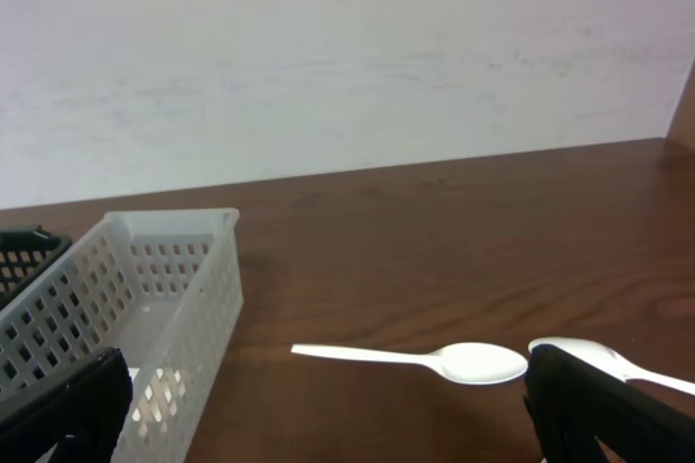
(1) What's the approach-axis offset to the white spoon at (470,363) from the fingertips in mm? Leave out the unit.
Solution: 164
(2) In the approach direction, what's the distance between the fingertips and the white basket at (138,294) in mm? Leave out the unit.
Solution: 256
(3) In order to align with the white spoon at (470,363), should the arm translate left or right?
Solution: right
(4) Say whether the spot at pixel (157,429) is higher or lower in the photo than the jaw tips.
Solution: lower
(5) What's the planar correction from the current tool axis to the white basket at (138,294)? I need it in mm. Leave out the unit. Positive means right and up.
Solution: -169, -148
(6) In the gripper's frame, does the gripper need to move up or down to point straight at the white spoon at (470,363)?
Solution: down
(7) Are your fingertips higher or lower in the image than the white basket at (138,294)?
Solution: lower
